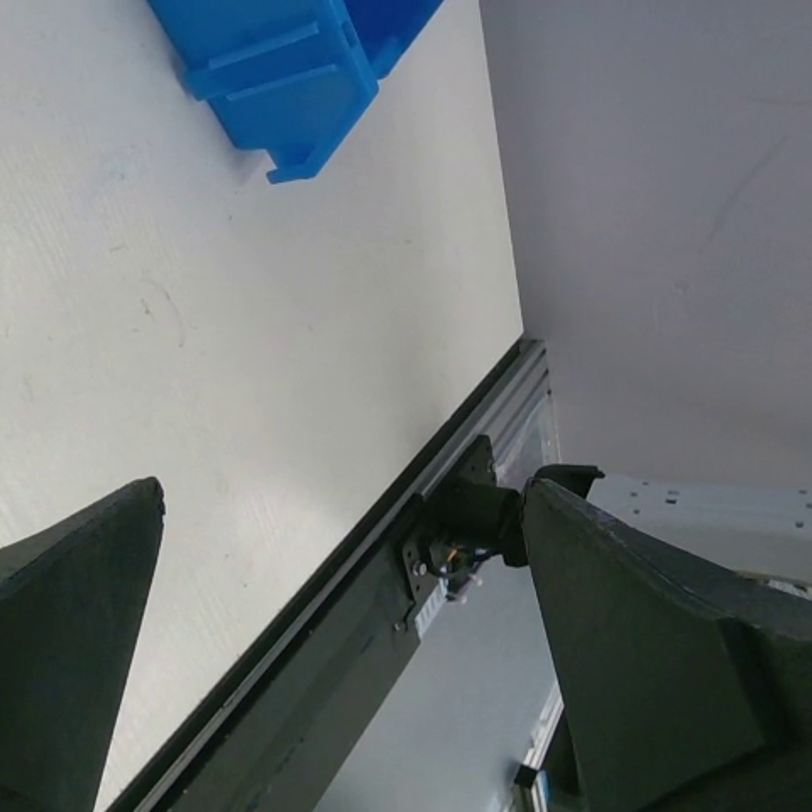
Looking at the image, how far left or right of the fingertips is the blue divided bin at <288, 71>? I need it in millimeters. 28 millimeters left
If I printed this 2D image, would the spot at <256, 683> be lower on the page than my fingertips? yes
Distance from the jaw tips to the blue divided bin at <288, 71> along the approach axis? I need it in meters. 0.259 meters
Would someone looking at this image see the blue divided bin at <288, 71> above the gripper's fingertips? yes
